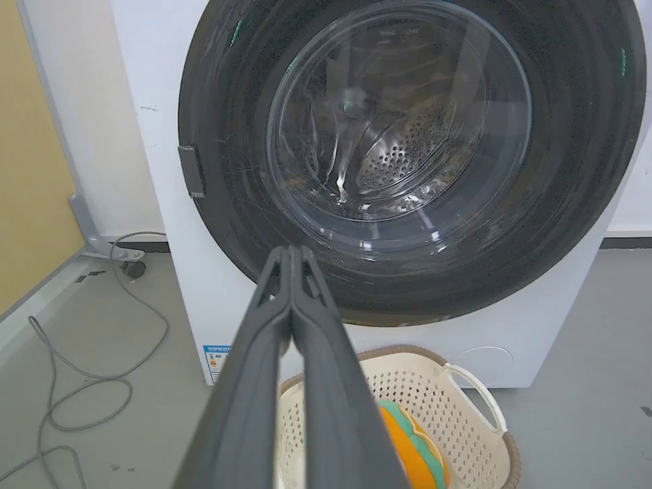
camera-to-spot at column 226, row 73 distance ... 32.8 centimeters.
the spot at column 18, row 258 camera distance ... 75.9 centimeters.
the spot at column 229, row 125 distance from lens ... 36.1 centimeters.
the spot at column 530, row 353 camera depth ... 58.4 centimeters.
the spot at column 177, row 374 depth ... 69.1 centimeters.
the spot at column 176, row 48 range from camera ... 33.5 centimeters.
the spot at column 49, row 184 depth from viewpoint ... 83.2 centimeters.
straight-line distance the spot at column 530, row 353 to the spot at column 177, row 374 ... 68.0 centimeters.
